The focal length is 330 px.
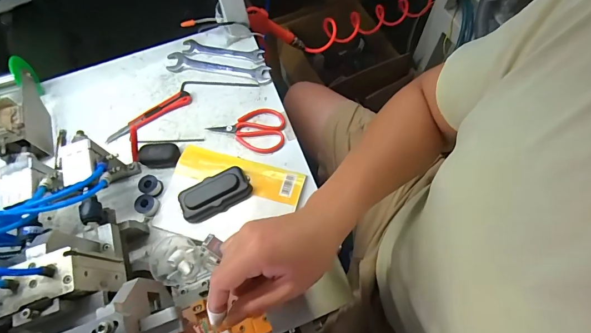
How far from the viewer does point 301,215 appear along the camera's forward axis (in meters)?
0.310

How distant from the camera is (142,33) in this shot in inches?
58.76

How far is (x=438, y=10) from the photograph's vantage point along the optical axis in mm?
938

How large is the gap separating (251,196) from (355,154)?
19.6cm

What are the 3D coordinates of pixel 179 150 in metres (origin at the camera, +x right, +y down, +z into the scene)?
(-0.192, -0.026, 0.556)

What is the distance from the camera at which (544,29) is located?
232 mm

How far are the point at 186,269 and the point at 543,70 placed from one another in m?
0.459

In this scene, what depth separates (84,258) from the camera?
33.0cm

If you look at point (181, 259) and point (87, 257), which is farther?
point (181, 259)

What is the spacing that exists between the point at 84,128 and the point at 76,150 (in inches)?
6.28

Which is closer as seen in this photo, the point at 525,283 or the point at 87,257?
the point at 525,283

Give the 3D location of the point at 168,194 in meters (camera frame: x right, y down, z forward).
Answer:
(-0.197, 0.043, 0.521)

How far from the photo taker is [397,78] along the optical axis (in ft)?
3.333

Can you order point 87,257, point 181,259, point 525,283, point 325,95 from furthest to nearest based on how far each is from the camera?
point 325,95 → point 181,259 → point 87,257 → point 525,283

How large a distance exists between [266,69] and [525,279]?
499mm

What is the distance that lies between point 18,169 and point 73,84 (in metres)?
0.237

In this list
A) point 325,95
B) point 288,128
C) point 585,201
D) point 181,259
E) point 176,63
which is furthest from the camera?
point 325,95

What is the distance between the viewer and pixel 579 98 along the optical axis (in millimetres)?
207

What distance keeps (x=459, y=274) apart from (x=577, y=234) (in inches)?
4.27

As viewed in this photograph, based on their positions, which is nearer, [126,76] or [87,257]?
[87,257]

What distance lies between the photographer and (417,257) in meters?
0.361

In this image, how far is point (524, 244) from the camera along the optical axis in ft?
0.729

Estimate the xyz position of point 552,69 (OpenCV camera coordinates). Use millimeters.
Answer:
(176, -66, 224)
